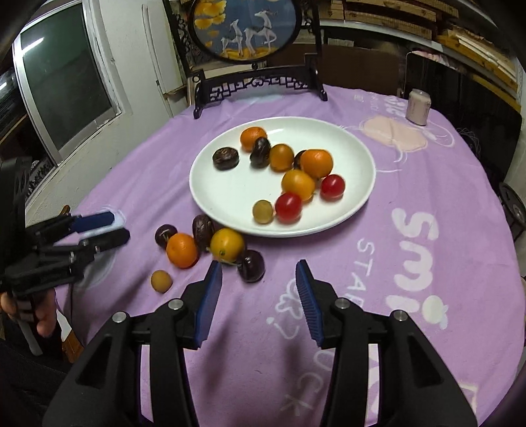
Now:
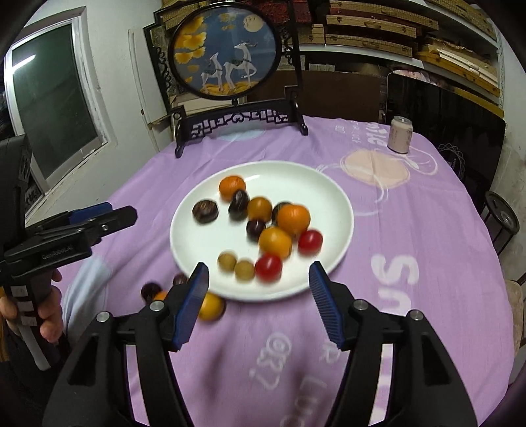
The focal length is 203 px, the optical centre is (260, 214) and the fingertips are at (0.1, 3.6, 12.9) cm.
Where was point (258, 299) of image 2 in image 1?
[279, 235]
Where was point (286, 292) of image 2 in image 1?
[308, 230]
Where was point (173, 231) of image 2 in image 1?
[192, 176]
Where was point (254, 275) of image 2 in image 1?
[274, 213]
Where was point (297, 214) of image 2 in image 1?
[321, 157]
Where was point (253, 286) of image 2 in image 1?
[274, 226]
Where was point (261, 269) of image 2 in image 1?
[281, 207]
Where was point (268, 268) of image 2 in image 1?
[289, 206]
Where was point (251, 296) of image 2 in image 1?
[271, 232]
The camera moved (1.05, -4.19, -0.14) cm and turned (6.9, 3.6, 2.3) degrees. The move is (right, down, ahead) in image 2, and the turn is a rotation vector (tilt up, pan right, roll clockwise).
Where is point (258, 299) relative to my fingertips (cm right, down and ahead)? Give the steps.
Match in image 1: (279, 235)
Lens distortion: too large to triangulate
Estimated depth ≈ 18.5 cm
Right of the camera ≈ -0.2 cm
Down from the camera ≈ 8.3 cm
From the fingertips = (right, down, depth) − fingertips = (-0.2, 8.3, 18.5) − (0.1, 3.6, 12.9) = (-0.3, 4.7, 5.6) cm
Would the fingertips close on that exact spot? no
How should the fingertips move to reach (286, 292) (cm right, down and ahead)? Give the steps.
Match in image 1: (308, 230)
Lens distortion: too large to triangulate
Estimated depth ≈ 18.7 cm
Right of the camera ≈ 2.5 cm
Down from the camera ≈ 7.6 cm
From the fingertips = (right, down, depth) − fingertips = (2.5, 7.6, 18.7) − (0.1, 3.6, 12.9) = (2.4, 4.0, 5.8) cm
Would the fingertips close on that exact spot? no
